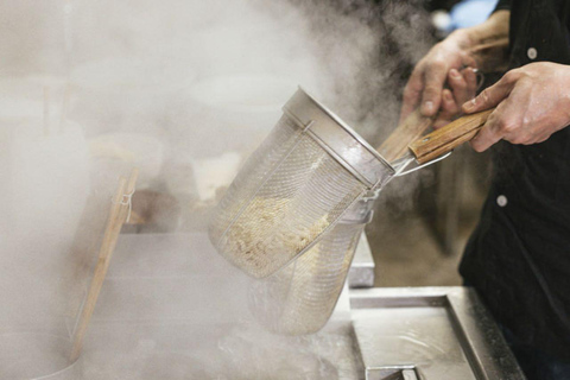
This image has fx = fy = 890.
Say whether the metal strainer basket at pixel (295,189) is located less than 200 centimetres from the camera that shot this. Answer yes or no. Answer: yes
